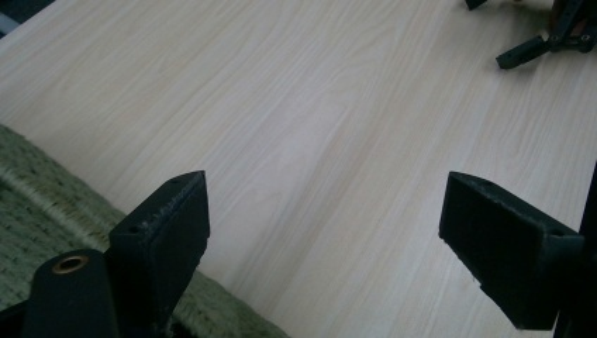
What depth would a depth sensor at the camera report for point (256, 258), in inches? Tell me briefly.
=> Measured from the camera, point (256, 258) is 9.8 in away.
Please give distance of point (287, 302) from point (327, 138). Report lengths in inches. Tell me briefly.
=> The estimated distance from point (327, 138) to point (287, 302) is 5.9 in.
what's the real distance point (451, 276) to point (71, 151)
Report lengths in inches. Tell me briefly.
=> The segment joining point (451, 276) and point (71, 151) has a length of 14.0 in.
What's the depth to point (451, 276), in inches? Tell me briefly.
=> Point (451, 276) sits 9.7 in from the camera.
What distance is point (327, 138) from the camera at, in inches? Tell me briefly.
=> The distance from the camera to point (327, 138) is 11.6 in.
